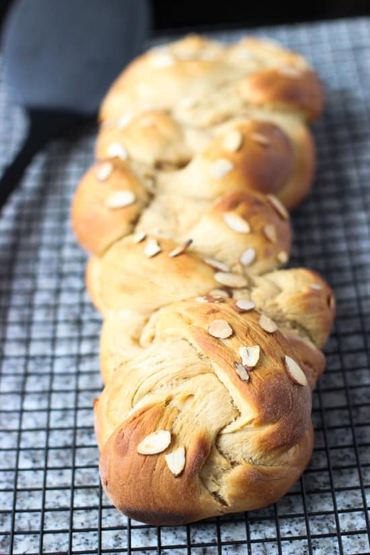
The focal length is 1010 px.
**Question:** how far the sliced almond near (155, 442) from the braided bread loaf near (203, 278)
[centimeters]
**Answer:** 9 cm

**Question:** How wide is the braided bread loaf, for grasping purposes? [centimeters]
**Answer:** 12 cm

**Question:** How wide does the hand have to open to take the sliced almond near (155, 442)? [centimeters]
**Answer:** 1 cm

